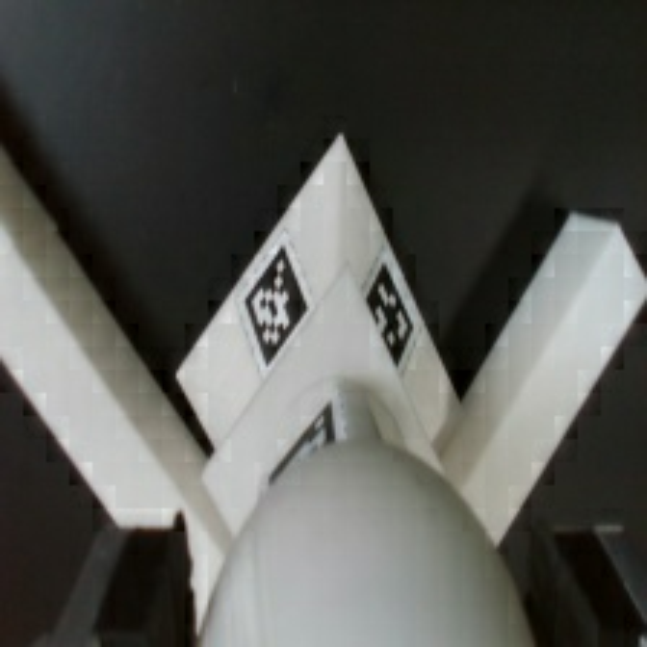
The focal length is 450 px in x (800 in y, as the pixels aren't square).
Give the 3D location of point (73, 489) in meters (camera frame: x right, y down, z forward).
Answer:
(-0.109, 0.041, 0.196)

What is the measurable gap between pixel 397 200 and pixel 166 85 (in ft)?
0.315

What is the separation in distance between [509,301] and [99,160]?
0.172 metres

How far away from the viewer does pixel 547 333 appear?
0.171 metres

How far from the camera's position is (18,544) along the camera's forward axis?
0.197 meters

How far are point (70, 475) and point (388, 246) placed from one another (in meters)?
0.145

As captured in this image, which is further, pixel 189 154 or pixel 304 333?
pixel 189 154

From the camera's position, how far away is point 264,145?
0.604 ft

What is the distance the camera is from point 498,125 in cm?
18.9

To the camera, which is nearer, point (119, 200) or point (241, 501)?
point (241, 501)

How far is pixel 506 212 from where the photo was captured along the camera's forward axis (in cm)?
19.3

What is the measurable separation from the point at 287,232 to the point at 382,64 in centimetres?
5.4

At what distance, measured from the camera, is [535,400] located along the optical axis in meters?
0.170

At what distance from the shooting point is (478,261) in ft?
0.639

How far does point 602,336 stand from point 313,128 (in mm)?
118

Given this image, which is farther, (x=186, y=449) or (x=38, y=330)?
(x=186, y=449)

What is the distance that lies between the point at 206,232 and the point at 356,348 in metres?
0.084

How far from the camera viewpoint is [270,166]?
0.185 m

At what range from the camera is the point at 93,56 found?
0.177 meters

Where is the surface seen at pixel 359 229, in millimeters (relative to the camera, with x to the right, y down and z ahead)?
(12, -19, 177)

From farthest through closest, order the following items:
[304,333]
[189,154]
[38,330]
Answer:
[189,154] → [38,330] → [304,333]

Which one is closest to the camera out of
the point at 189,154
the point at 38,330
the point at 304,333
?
the point at 304,333

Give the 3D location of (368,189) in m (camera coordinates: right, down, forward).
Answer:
(0.017, -0.030, 0.189)
